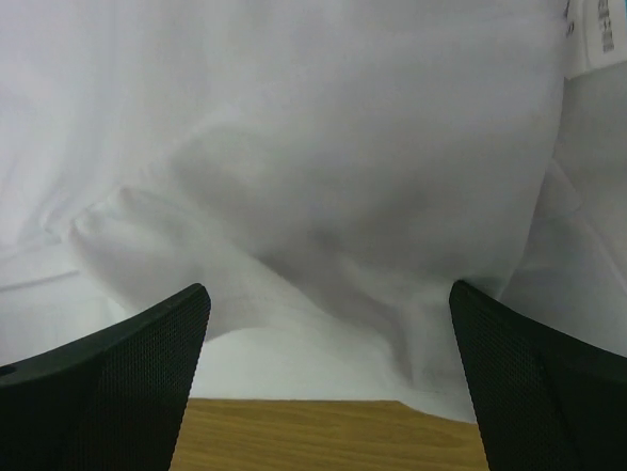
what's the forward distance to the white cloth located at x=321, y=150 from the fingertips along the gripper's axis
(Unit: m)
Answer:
0.032
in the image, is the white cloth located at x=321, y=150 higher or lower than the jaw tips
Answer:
higher
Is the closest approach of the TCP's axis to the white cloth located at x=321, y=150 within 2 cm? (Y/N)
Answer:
N
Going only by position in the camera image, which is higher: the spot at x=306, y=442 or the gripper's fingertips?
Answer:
the gripper's fingertips
